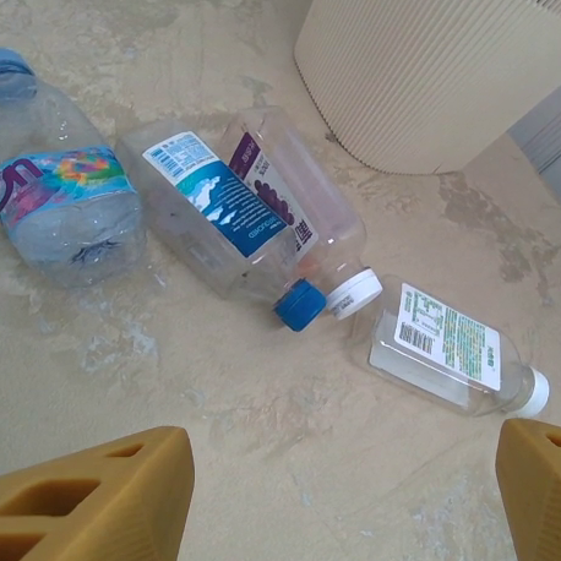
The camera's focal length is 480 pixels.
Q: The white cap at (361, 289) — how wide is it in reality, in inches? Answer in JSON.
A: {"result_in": 0.8}
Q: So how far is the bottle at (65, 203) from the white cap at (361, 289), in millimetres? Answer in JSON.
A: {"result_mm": 179}
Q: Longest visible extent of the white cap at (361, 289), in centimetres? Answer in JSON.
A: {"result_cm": 3.9}
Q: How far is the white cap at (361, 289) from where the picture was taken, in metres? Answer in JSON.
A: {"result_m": 0.317}
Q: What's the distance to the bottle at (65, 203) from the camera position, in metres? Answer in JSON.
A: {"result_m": 0.246}
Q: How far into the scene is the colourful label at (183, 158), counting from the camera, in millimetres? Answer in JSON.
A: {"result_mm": 292}
